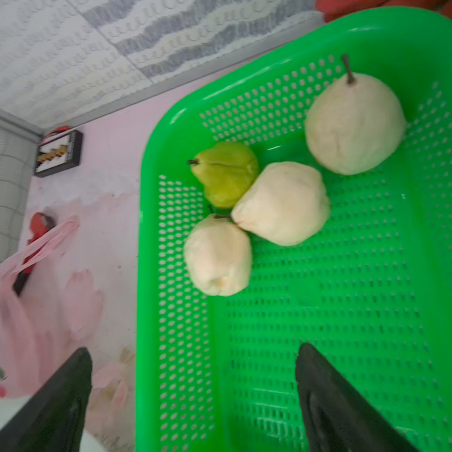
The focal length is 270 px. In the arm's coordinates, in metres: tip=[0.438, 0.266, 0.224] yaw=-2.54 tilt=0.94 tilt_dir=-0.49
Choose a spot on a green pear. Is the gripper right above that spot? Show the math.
Green pear: at (226, 168)
Spot straight below the gripper: (305, 329)
Gap right in the picture ≈ -0.043 m
Gap up in the picture ≈ 0.140 m
Picture right, in the arm's axes = (cos(yaw), sin(yaw)) = (cos(-2.54), sin(-2.54)) = (-0.824, -0.566)
Picture up, in the arm's axes = (-sin(yaw), cos(yaw)) = (0.566, -0.824)
Move = gap right × picture right + gap up × picture up = -0.043 × (-0.824, -0.566) + 0.140 × (0.566, -0.824) = (0.115, -0.091) m
Target = tip + move = (0.438, 0.266) + (0.115, -0.091) = (0.553, 0.175) m
Distance to move = √(0.115² + (-0.091)²) = 0.147 m
Lined up (within 0.02 m)? 0.147 ≥ 0.02, so no
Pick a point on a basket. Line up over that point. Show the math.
Basket: at (428, 290)
Spot straight below the gripper: (305, 329)
Gap right in the picture ≈ 0.096 m
Gap up in the picture ≈ 0.030 m
Picture right, in the arm's axes = (cos(yaw), sin(yaw)) = (cos(-2.54), sin(-2.54)) = (-0.824, -0.566)
Picture up, in the arm's axes = (-sin(yaw), cos(yaw)) = (0.566, -0.824)
Move = gap right × picture right + gap up × picture up = 0.096 × (-0.824, -0.566) + 0.030 × (0.566, -0.824) = (-0.062, -0.079) m
Target = tip + move = (0.438, 0.266) + (-0.062, -0.079) = (0.376, 0.187) m
Distance to move = √((-0.062)² + (-0.079)²) = 0.100 m
Lined up before moving (within 0.02 m)? 0.100 ≥ 0.02, so no
